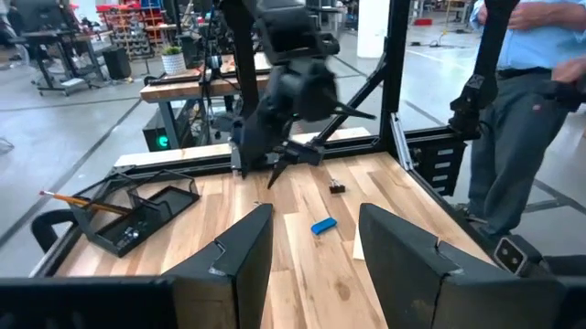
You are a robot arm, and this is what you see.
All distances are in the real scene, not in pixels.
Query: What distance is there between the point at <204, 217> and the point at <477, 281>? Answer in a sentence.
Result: The straight-line distance between the point at <204, 217> and the point at <477, 281> is 0.611 m.
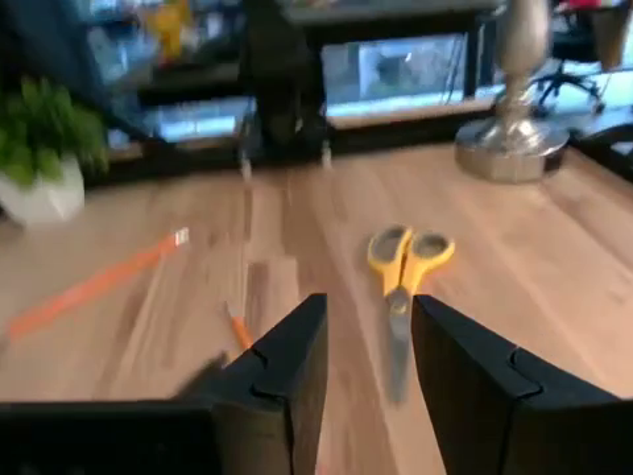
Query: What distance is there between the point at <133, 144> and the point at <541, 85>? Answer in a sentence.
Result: The straight-line distance between the point at <133, 144> and the point at <541, 85> is 3.544 m.
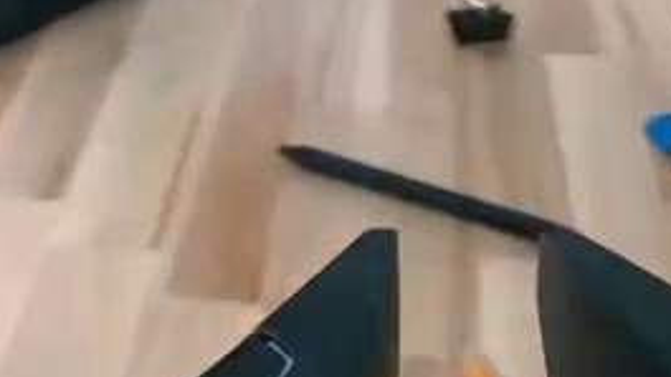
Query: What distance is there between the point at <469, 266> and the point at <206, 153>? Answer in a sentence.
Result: The straight-line distance between the point at <469, 266> and the point at <206, 153> is 0.131 m.
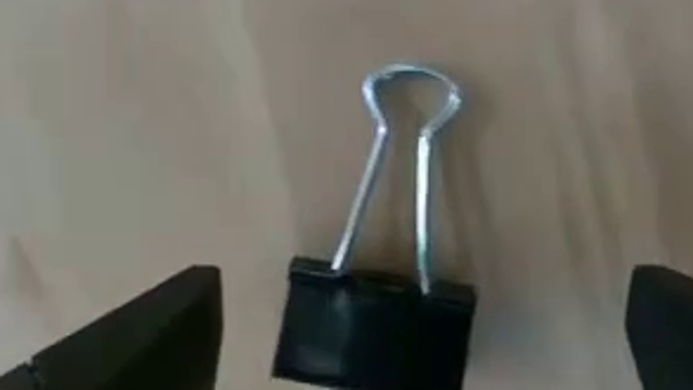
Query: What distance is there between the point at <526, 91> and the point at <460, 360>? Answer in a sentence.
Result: The straight-line distance between the point at <526, 91> and the point at <460, 360> is 0.048 m.
